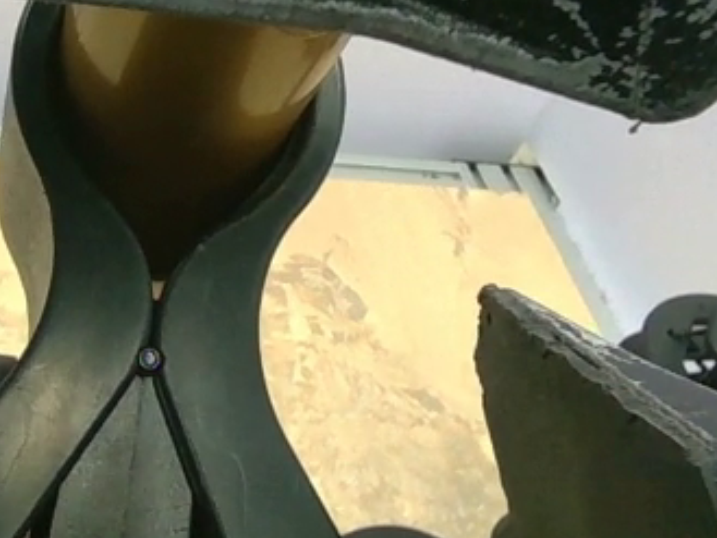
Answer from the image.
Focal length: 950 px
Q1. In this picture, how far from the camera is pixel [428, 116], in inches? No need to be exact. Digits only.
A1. 28

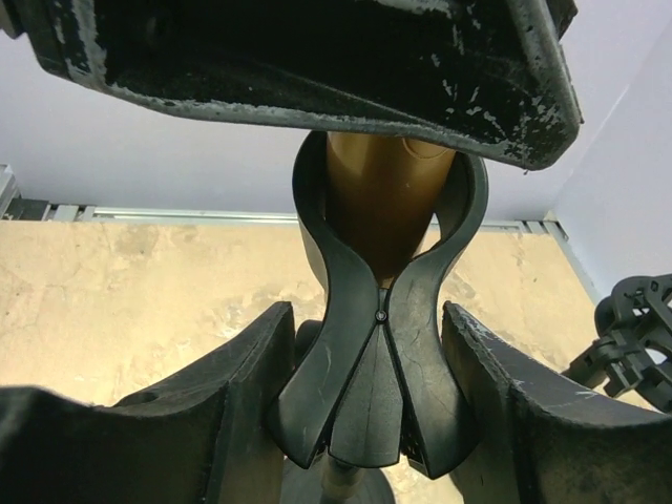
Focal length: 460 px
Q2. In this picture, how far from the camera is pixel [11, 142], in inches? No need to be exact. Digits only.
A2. 21

